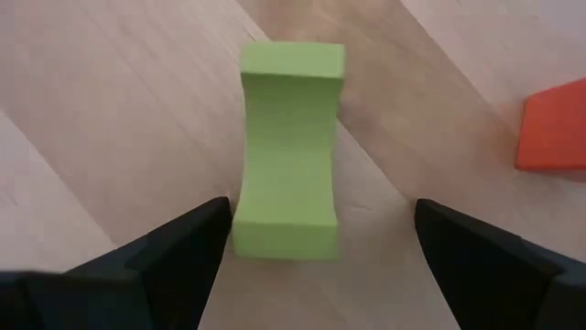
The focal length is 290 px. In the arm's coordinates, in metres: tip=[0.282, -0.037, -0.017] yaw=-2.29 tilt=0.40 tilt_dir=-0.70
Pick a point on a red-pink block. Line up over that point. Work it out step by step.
Red-pink block: pixel (555, 126)
Going straight down, the gripper lands at: (320, 211)
Error right in the image ≈ 0.076 m
Error up in the image ≈ 0.030 m
Image right, in the arm's axes = (cos(yaw), sin(yaw)) = (cos(-2.29), sin(-2.29)) = (-0.659, -0.752)
Image up, in the arm's axes = (-sin(yaw), cos(yaw)) = (0.752, -0.659)
Move = error right × image right + error up × image up = 0.076 × (-0.659, -0.752) + 0.030 × (0.752, -0.659) = (-0.028, -0.077) m
New position = tip + move = (0.282, -0.037) + (-0.028, -0.077) = (0.254, -0.114) m
Length of the move = √((-0.028)² + (-0.077)²) = 0.082 m
Lined up already (within 0.02 m)? 0.082 ≥ 0.02, so no
